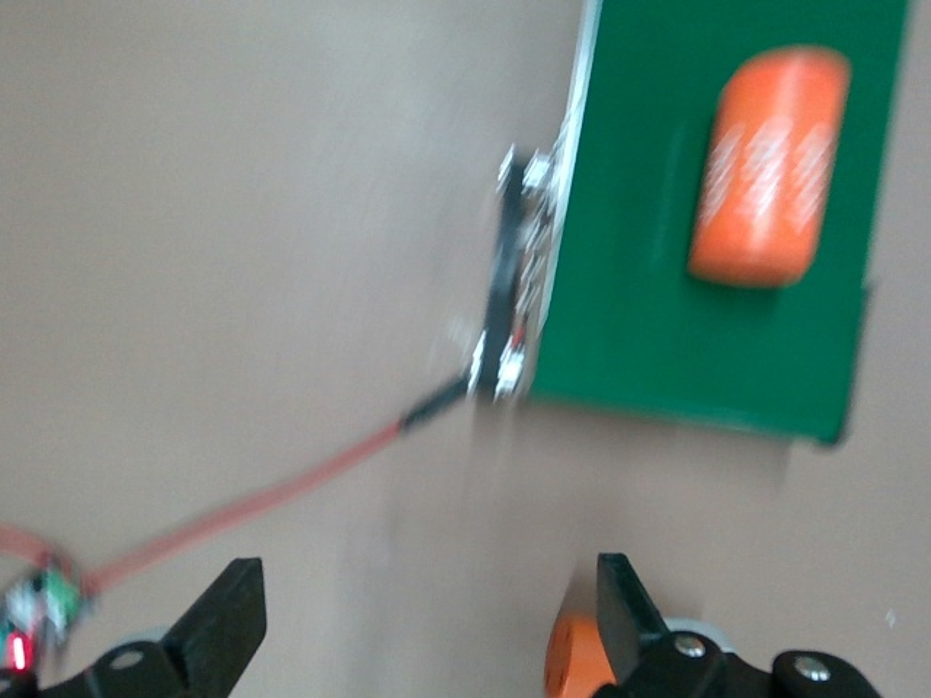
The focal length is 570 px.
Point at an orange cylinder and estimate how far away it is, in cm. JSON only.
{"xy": [780, 108], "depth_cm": 23.0}
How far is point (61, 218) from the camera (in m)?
0.310
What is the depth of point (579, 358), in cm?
25.8
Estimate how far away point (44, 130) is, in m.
0.310
